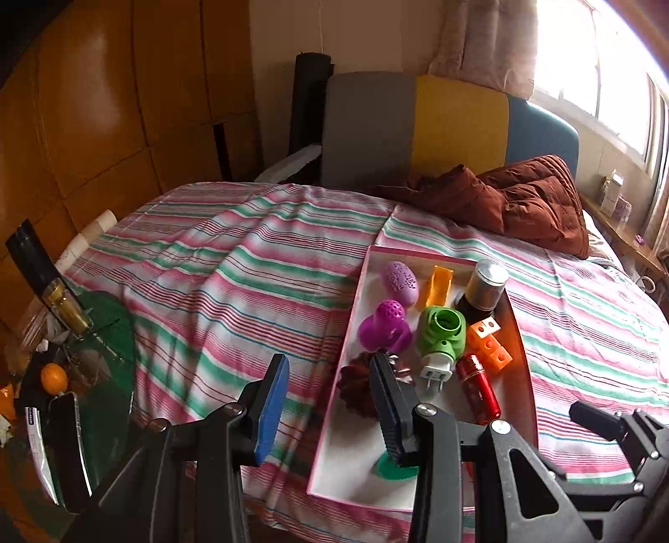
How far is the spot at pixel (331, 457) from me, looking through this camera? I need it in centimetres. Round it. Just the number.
18
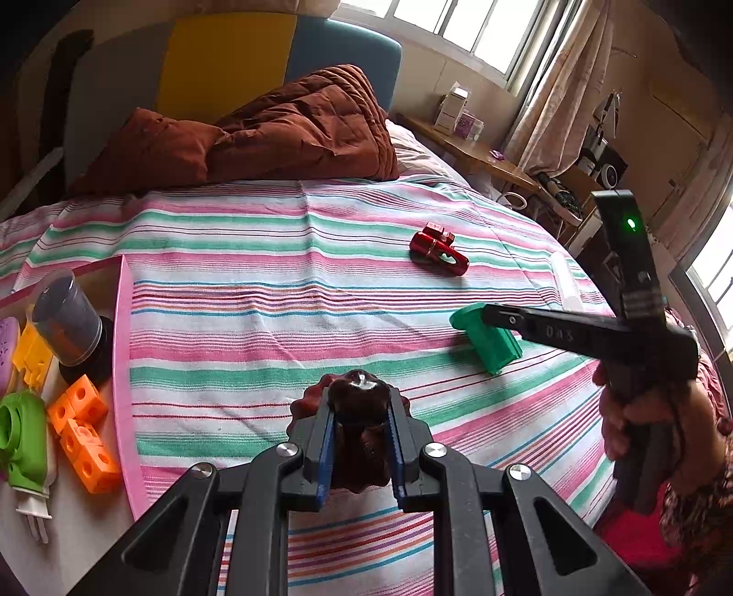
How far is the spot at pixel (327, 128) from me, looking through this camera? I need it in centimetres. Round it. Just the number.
37
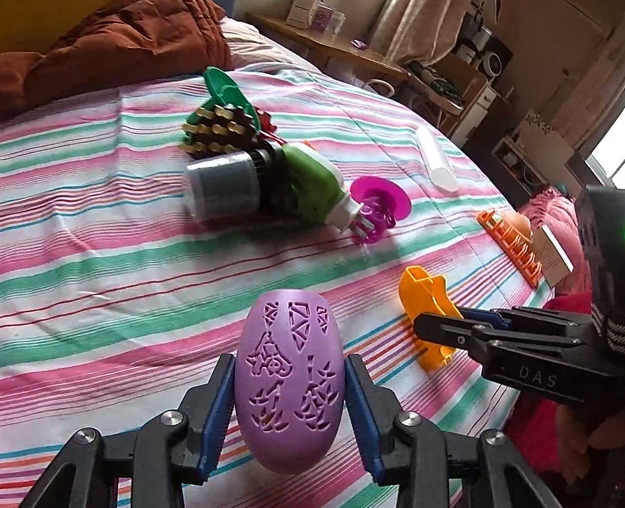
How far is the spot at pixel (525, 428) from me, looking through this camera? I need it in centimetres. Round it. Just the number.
21
